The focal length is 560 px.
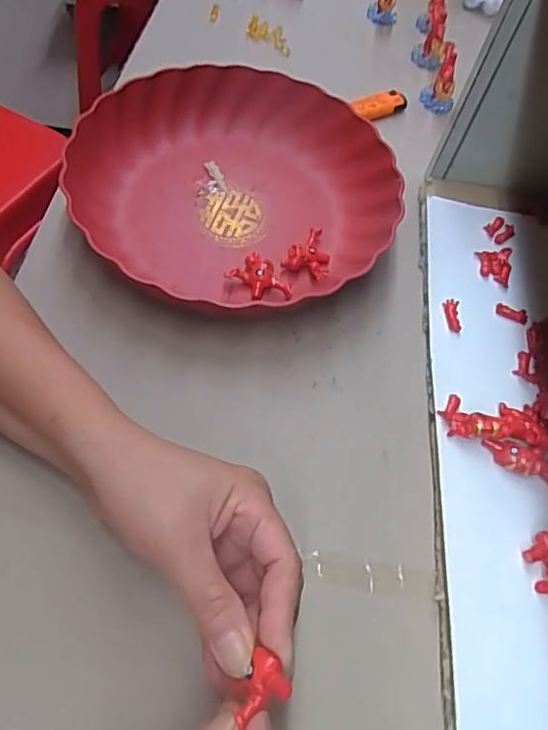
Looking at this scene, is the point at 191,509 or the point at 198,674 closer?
the point at 191,509

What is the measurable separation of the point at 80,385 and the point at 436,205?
321 mm

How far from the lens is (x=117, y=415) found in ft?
0.964

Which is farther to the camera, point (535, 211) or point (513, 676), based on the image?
point (535, 211)

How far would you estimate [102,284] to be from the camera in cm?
39.8

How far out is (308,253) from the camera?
42.5 cm

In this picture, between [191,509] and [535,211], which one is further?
[535,211]

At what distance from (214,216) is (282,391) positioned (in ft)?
0.531

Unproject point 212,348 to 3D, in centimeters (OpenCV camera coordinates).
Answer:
(-4.3, -1.2, 39.2)

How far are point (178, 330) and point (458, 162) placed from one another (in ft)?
0.892

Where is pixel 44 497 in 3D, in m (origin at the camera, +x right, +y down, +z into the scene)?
(-0.133, 0.076, 0.322)

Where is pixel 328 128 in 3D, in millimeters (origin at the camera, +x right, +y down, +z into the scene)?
(48, -209, 488)

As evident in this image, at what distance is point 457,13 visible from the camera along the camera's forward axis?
2.285 ft

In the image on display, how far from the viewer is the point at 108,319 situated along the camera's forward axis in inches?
15.81

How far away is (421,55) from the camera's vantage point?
0.607 m

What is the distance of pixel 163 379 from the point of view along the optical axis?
1.301ft

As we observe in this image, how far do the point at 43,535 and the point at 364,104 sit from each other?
476 millimetres

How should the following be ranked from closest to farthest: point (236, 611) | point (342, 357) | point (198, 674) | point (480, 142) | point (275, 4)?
point (236, 611) < point (198, 674) < point (342, 357) < point (480, 142) < point (275, 4)

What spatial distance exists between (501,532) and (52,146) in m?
0.894

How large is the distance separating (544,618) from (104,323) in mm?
325

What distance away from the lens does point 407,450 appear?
366 mm

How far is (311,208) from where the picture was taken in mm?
468

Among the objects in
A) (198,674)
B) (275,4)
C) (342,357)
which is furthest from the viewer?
(275,4)
